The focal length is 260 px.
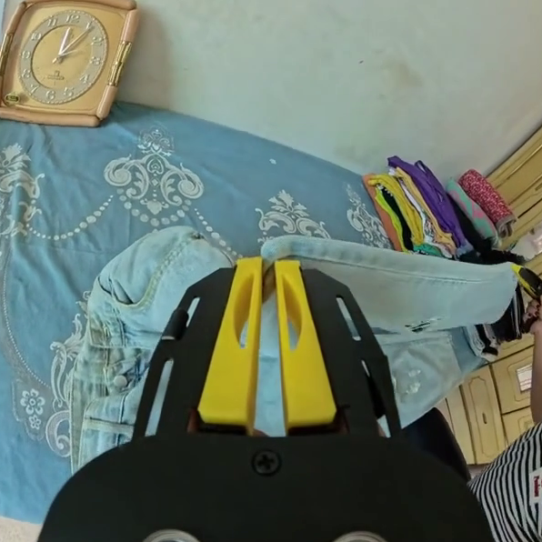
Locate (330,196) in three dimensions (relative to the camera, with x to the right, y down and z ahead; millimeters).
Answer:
(224, -277, 923)

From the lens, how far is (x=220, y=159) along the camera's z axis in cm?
71.8

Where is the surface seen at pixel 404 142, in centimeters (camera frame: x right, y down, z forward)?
(64.8, -62.0, 105.5)

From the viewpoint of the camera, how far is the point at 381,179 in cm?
102.6

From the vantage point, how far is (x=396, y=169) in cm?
96.3

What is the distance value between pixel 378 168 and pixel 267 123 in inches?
25.55

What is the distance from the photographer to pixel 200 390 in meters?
0.07

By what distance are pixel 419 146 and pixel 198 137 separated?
1.07m

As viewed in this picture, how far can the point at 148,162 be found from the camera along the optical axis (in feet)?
1.91

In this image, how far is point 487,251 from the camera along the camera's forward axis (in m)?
1.00

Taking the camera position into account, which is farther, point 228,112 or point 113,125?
point 228,112

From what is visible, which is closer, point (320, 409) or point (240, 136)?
point (320, 409)

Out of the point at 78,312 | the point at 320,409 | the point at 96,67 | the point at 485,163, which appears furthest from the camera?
the point at 485,163

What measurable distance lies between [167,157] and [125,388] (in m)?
0.57

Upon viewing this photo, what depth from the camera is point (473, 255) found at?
1.06 meters

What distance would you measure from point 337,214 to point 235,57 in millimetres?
631

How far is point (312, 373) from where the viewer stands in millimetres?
73

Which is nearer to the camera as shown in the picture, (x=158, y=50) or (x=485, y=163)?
(x=158, y=50)

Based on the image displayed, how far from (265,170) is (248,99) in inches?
10.65

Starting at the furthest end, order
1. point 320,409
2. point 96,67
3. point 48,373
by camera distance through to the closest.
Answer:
point 96,67 → point 48,373 → point 320,409

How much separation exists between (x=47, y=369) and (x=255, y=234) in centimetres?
52.6

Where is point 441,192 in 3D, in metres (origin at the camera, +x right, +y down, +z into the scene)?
(0.732, -0.335, 0.930)

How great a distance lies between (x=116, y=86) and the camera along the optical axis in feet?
1.64
